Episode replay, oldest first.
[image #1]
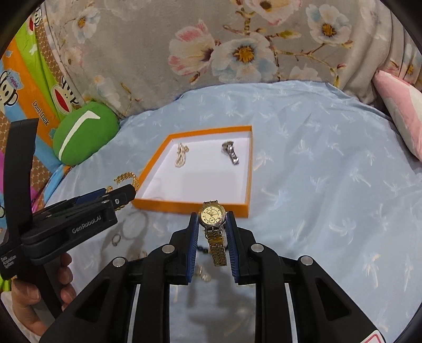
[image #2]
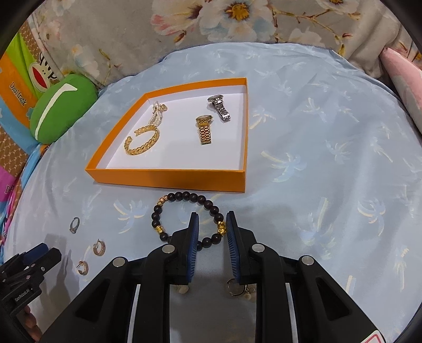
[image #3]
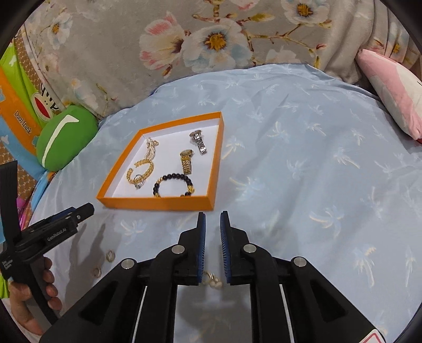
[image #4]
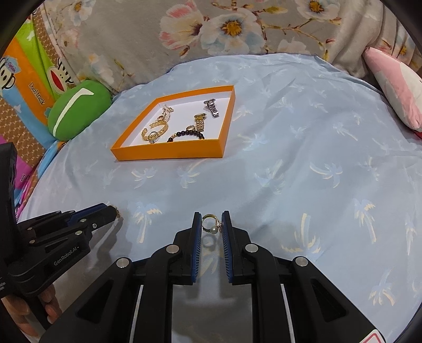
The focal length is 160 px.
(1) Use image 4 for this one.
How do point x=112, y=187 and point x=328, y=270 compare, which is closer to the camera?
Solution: point x=328, y=270
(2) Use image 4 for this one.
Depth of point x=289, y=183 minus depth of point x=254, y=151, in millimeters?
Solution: -44 mm
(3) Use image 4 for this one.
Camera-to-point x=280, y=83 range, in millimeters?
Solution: 331 mm
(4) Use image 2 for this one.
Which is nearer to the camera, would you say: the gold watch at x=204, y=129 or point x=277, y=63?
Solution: the gold watch at x=204, y=129
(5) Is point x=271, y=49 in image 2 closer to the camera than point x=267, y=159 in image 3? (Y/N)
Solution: N
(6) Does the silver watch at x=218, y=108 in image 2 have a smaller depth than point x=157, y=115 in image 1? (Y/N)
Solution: Y
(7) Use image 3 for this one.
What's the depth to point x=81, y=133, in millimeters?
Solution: 520 mm
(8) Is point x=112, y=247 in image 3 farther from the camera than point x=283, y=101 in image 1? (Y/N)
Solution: N
